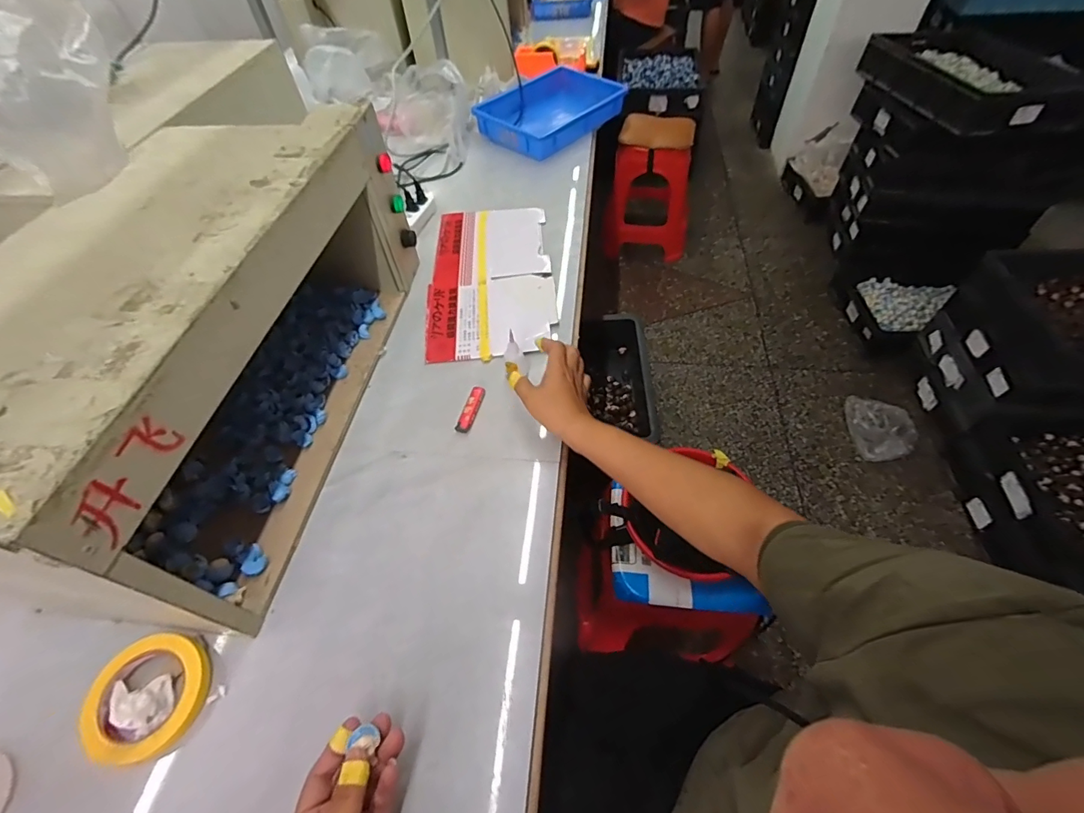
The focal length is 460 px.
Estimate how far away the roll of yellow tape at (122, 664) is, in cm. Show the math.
Edges: (195, 636), (97, 764)
Real size: about 16.1 cm
Size in the image = sqrt((195 - 97)^2 + (764 - 636)^2) = 161 px
Distance from the camera = focal length * real size / size in the image = 460 * 16.1 / 161 = 46.0 cm
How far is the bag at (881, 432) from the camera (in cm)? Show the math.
Edges: (847, 427), (916, 428)
Real size: about 21.9 cm
Size in the image = sqrt((916 - 847)^2 + (428 - 427)^2) = 69 px
Distance from the camera = focal length * real size / size in the image = 460 * 21.9 / 69 = 146.0 cm
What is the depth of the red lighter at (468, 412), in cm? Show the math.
Edges: (481, 386), (460, 433)
Real size: about 7.4 cm
Size in the image = sqrt((481 - 460)^2 + (433 - 386)^2) = 51 px
Distance from the camera = focal length * real size / size in the image = 460 * 7.4 / 51 = 66.7 cm
